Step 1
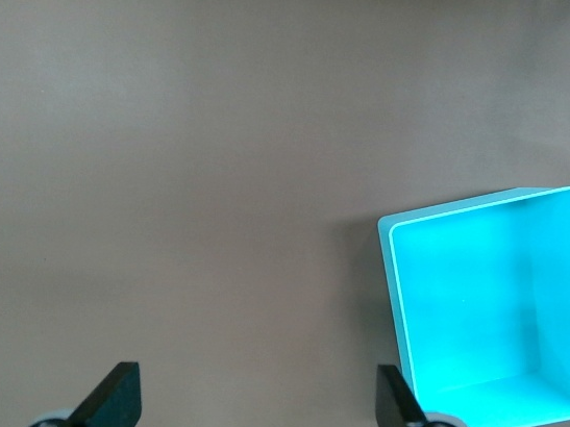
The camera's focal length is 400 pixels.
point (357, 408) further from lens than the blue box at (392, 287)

Yep.

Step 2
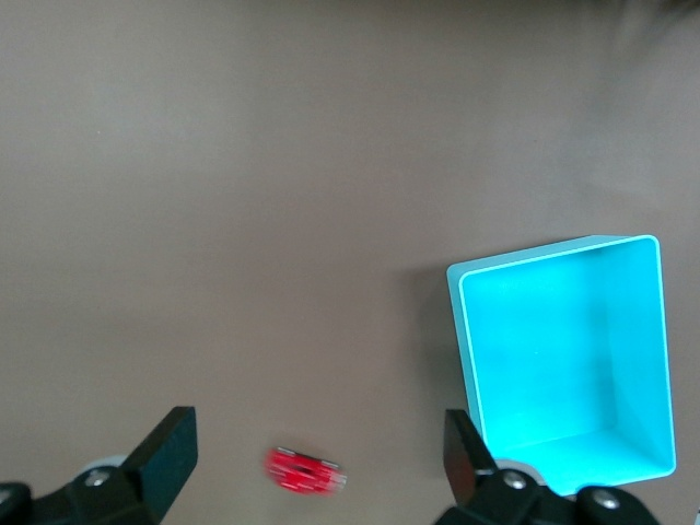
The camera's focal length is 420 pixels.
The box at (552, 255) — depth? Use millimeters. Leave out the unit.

503

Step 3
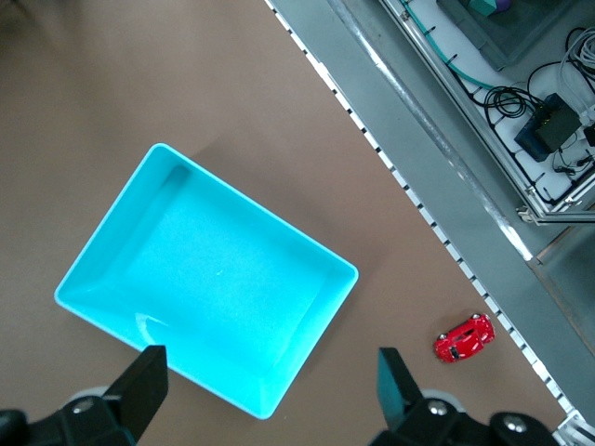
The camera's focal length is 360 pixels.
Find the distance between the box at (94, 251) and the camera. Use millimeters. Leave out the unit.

470

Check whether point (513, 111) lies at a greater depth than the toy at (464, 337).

Yep.

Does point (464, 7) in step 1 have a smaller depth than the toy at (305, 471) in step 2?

Yep.

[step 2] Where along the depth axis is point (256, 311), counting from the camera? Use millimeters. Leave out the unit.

594

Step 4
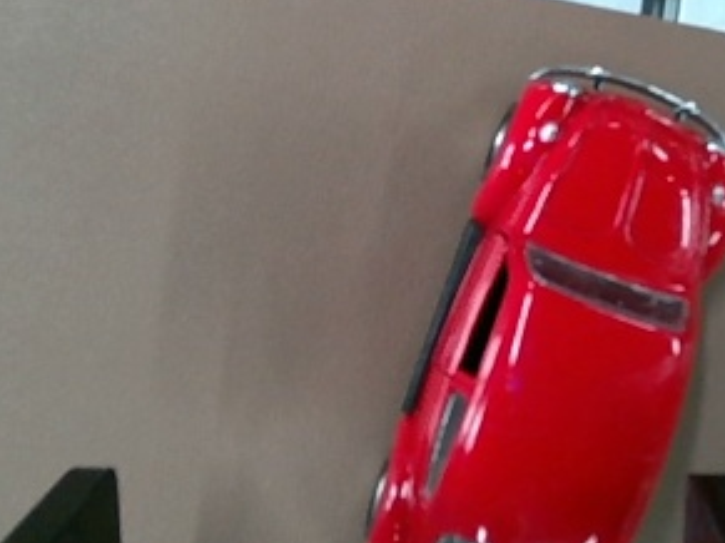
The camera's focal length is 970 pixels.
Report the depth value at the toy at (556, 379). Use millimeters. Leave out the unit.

155

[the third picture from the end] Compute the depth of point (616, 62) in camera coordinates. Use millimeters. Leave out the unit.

549

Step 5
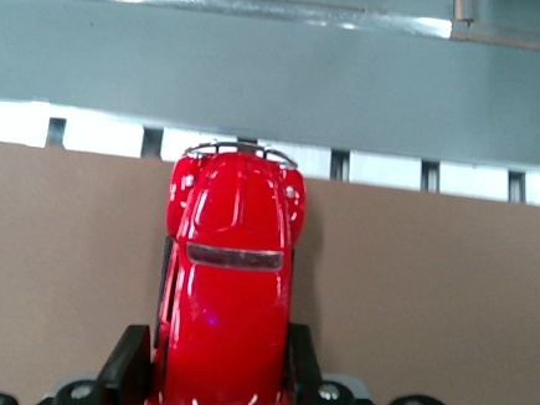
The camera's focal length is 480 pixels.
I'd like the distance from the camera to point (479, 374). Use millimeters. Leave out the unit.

195

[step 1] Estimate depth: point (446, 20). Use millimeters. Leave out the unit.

545

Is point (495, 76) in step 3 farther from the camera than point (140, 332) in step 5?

Yep.

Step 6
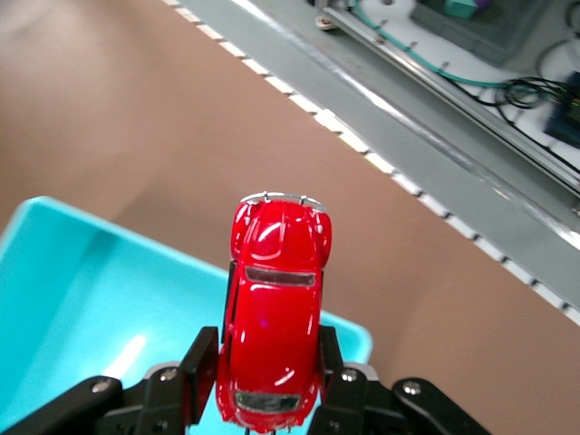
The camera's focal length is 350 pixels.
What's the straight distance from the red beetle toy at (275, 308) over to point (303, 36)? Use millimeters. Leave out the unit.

1351

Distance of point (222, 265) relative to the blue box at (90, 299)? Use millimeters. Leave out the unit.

151

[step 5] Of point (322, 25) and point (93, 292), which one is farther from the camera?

point (322, 25)

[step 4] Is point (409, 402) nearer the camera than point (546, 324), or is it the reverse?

point (546, 324)

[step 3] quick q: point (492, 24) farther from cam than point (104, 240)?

Yep.

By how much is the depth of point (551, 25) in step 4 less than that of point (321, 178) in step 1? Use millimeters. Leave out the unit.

386

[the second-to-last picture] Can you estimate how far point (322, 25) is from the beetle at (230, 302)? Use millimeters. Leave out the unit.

978

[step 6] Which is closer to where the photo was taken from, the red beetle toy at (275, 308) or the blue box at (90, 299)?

red beetle toy

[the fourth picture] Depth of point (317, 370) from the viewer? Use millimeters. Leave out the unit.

191

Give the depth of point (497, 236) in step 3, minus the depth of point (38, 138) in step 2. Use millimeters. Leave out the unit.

875

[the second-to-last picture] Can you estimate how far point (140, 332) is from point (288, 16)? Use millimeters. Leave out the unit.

969

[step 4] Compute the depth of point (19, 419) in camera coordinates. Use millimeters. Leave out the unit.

191

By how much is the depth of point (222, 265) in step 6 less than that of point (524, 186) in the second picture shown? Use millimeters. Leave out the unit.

182

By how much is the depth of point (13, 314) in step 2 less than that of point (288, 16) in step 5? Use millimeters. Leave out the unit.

428

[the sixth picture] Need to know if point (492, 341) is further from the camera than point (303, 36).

Nope.

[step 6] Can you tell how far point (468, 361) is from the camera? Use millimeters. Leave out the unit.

370

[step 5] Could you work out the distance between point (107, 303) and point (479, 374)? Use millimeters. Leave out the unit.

148

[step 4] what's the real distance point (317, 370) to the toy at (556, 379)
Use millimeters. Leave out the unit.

53

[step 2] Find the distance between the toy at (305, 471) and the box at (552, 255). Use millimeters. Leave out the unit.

470

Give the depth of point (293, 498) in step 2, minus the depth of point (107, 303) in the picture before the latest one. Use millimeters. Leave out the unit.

467

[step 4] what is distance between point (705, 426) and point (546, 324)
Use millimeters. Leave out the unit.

59

